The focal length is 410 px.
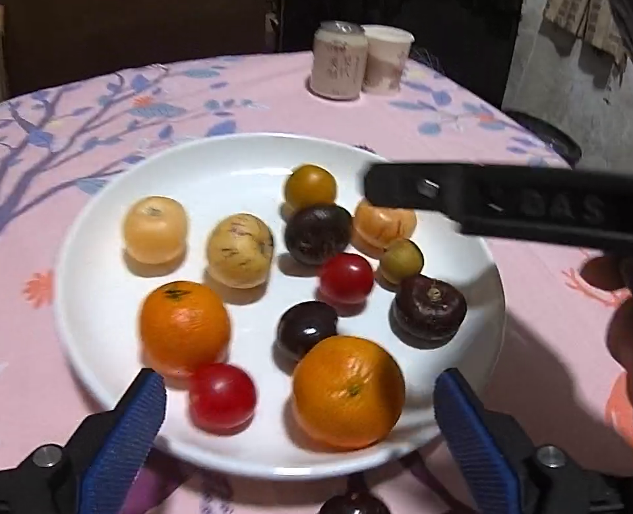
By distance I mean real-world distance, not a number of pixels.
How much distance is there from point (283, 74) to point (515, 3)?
138.7 centimetres

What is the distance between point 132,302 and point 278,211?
0.12m

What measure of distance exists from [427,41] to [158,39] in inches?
36.05

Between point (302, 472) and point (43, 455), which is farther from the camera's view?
point (302, 472)

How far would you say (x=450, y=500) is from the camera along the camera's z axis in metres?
0.16

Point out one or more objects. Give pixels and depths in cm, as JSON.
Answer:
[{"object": "white plate", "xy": [94, 257], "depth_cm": 21.3}]

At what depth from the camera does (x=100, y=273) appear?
0.21 meters

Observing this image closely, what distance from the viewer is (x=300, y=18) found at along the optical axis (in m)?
1.10

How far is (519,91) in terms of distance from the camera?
1540 millimetres

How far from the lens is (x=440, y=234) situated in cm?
27.5

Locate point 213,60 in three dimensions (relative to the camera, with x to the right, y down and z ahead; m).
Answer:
(-0.147, -0.287, 0.528)

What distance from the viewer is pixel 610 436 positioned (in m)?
0.19

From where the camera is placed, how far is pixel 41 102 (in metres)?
0.41

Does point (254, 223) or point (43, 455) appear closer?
point (43, 455)

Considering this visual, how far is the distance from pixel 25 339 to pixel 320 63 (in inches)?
16.69

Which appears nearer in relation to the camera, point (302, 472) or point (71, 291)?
point (302, 472)

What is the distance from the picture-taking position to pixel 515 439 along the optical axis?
8.0 cm

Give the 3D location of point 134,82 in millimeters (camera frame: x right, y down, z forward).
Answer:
(-236, -232, 458)
